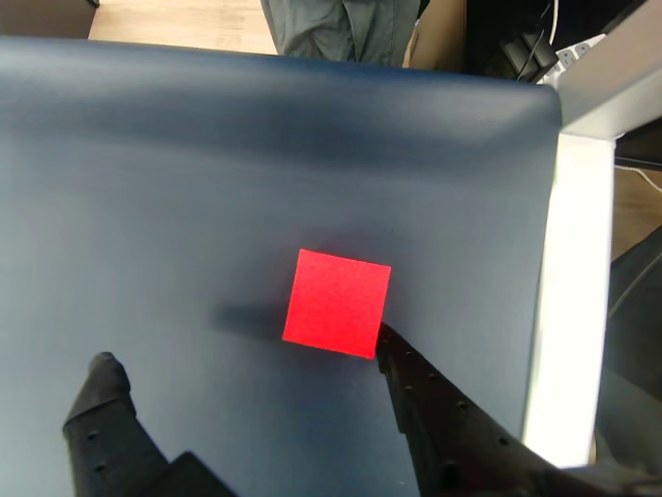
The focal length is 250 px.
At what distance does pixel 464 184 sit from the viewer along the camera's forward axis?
0.444 feet

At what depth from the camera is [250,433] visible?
0.137 m

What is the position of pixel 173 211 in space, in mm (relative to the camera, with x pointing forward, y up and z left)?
(140, 20, 83)

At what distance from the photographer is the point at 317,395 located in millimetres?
136

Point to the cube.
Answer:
[337,302]

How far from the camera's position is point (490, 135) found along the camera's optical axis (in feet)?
0.444

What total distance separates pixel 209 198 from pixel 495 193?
0.506ft

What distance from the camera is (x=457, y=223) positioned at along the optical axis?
135 mm

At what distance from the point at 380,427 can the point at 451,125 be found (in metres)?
0.164

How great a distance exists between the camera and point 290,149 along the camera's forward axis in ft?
0.455

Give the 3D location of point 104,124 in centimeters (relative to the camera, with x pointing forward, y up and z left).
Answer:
(14.2, 6.9, 12.3)

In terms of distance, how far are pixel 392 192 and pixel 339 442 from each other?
13.6cm

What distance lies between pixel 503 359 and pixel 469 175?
99 mm

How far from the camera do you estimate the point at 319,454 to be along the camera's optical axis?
0.135 metres

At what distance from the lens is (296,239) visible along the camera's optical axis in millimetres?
138
